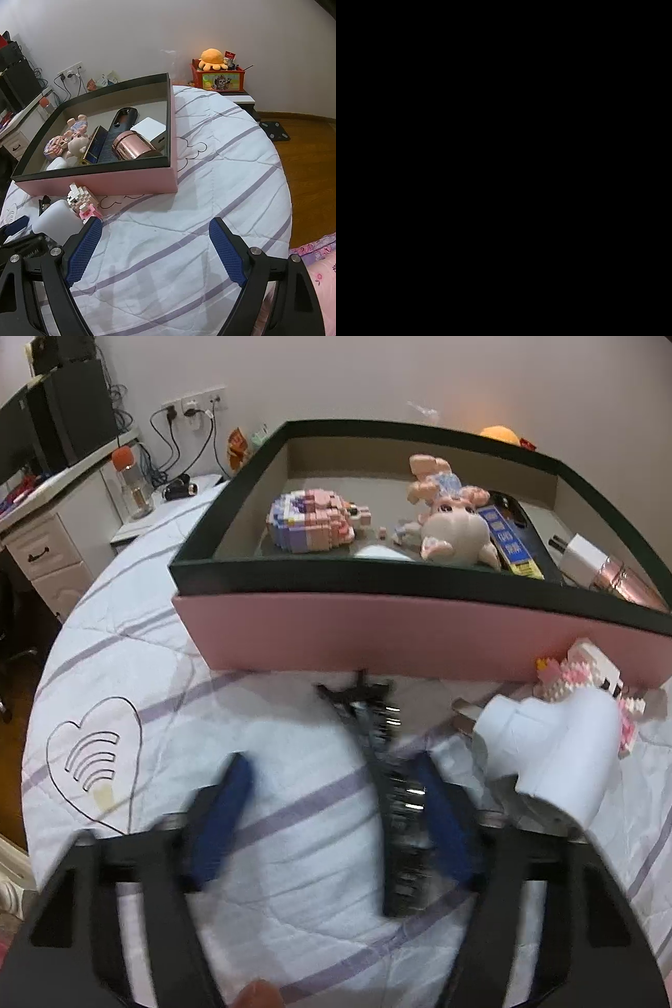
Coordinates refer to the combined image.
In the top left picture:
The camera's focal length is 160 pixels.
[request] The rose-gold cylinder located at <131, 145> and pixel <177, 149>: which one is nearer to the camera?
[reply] the rose-gold cylinder located at <131, 145>
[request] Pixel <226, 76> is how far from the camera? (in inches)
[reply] 32.9 inches
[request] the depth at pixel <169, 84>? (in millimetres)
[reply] 245 millimetres
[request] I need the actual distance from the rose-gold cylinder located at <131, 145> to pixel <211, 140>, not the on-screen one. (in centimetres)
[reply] 11.4 centimetres
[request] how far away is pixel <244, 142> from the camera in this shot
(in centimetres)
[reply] 20.9 centimetres
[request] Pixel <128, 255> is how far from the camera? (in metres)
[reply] 0.141 metres
